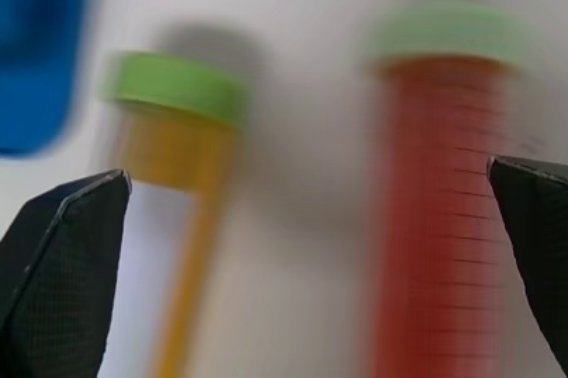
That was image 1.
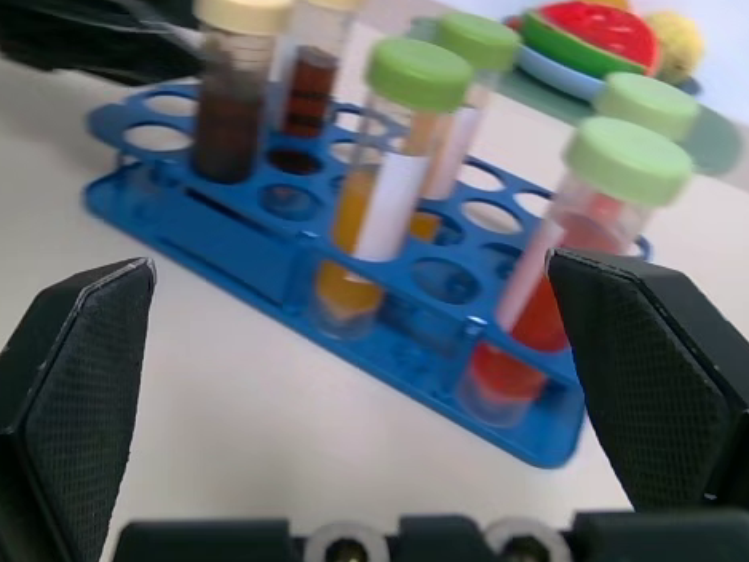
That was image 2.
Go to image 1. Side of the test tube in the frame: right.
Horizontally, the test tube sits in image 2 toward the left.
